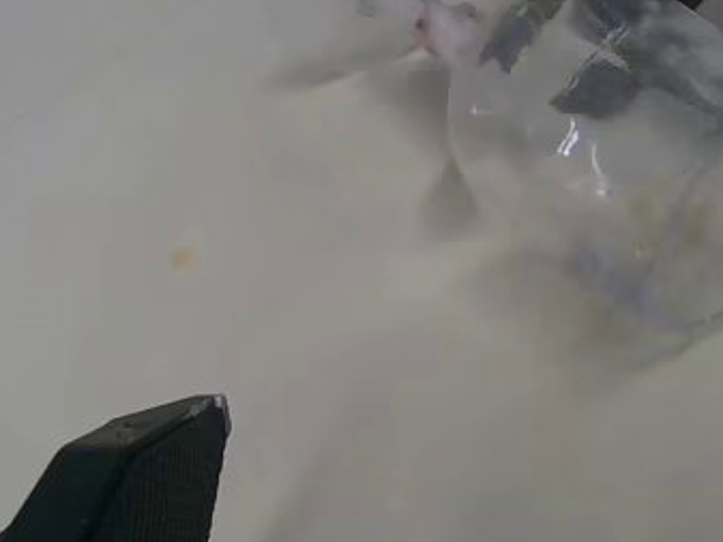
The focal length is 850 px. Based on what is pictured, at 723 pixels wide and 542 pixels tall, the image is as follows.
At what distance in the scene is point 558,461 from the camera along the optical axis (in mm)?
175

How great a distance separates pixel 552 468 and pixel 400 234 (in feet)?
0.287

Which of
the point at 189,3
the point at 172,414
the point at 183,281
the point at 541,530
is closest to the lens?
the point at 172,414

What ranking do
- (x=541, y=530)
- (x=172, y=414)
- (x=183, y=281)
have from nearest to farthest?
(x=172, y=414)
(x=541, y=530)
(x=183, y=281)

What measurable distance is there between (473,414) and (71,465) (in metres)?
0.123

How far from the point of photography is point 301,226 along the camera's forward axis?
9.67 inches

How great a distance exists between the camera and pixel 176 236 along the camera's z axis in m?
0.247

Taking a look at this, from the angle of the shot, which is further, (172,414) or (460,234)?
(460,234)

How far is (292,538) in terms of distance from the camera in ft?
0.551

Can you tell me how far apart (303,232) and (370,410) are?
0.227 feet

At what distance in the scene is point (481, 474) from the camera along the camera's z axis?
175 millimetres

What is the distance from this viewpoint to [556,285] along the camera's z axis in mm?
215

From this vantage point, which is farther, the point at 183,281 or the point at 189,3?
the point at 189,3

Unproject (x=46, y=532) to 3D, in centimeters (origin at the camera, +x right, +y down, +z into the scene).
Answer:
(-2.5, 2.1, 6.8)

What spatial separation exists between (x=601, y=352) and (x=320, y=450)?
2.77 inches

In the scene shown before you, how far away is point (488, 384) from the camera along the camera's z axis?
0.194 m

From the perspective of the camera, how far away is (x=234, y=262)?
0.236m

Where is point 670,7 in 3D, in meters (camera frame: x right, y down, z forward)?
(0.076, -0.065, 0.206)

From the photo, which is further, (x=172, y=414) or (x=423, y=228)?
(x=423, y=228)

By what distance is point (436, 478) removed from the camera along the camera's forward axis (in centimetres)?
17.5

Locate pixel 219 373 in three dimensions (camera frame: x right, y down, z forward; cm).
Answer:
(-3.4, 2.5, 20.5)

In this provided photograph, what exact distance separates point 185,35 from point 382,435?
212mm

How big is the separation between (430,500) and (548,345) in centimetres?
5.1
